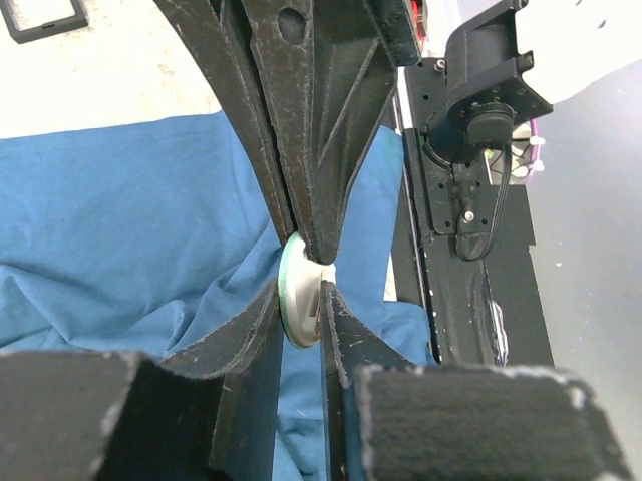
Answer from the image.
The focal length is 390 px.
The spot at pixel (133, 98) appears at a camera distance of 15.1 inches.
Measured from the camera, the spot at pixel (455, 289) is 15.1 inches away.
In camera coordinates, the spot at pixel (227, 456) has a depth of 2.5 inches.
Looking through the camera, the spot at pixel (497, 208) is about 13.9 inches away.
Relative to the camera, the spot at pixel (84, 275) sits at a depth of 13.3 inches.
